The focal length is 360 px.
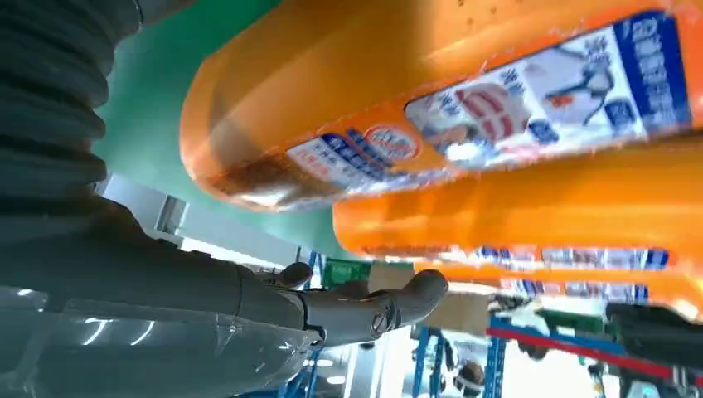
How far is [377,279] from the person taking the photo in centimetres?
81.9

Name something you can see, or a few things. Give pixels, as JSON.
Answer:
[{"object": "label", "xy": [538, 91]}]

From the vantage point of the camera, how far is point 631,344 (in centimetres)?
63.4

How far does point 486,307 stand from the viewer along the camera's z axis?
2.500 ft

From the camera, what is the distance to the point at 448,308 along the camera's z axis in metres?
0.756

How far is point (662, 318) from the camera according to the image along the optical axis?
540 millimetres
